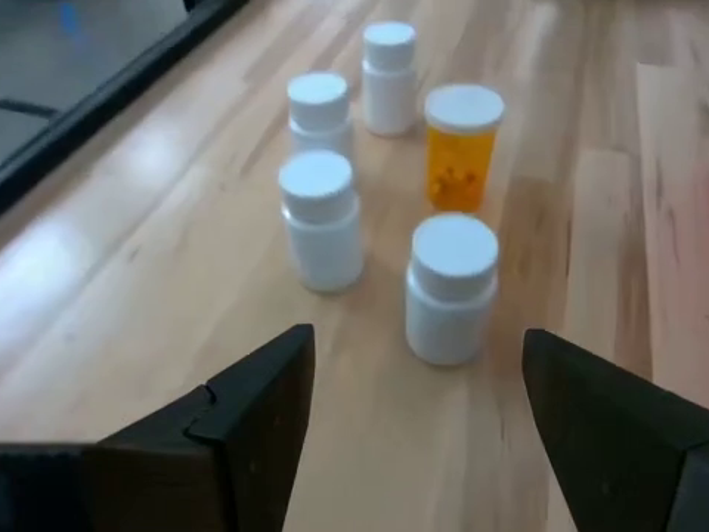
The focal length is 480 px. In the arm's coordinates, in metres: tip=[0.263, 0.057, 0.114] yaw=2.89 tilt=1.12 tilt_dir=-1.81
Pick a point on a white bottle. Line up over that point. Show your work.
White bottle: pixel (454, 265)
Spot straight below the gripper: (419, 519)
Offset right in the picture ≈ 0.016 m
Offset up in the picture ≈ 0.072 m
Picture right, in the arm's axes = (cos(yaw), sin(yaw)) = (cos(2.89), sin(2.89)) = (-0.969, 0.249)
Picture up, in the arm's axes = (-sin(yaw), cos(yaw)) = (-0.249, -0.969)
Move = offset right · picture right + offset up · picture up = 0.016 · (-0.969, 0.249) + 0.072 · (-0.249, -0.969) = (-0.033, -0.066) m
Goal = tip + move = (0.263, 0.057) + (-0.033, -0.066) = (0.230, -0.009) m
Distance to move = √((-0.033)² + (-0.066)²) = 0.074 m
Lined up before moving (within 0.02 m)? 0.074 ≥ 0.02, so no
